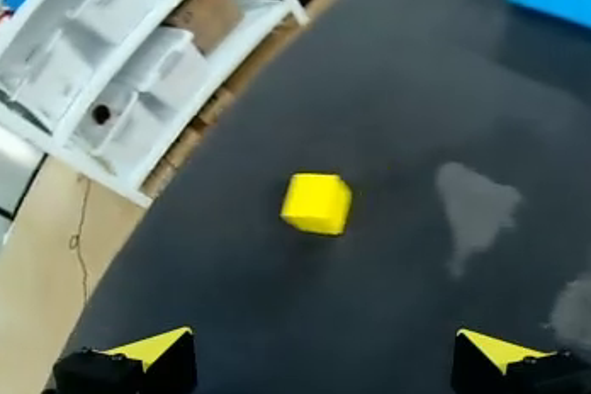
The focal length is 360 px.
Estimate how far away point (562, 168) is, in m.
0.20
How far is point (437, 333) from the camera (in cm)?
19.3
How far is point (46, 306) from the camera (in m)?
1.56
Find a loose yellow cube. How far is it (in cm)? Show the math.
Location: (318, 202)
Edge pixels: (285, 196), (350, 209)
Size in pixels = √((350 - 285)² + (209 - 196)²) = 66 px
Actual size ≈ 4.5 cm
Distance from the camera = focal length · actual size / size in pixels = 360 · 4.5 / 66 = 24.5 cm
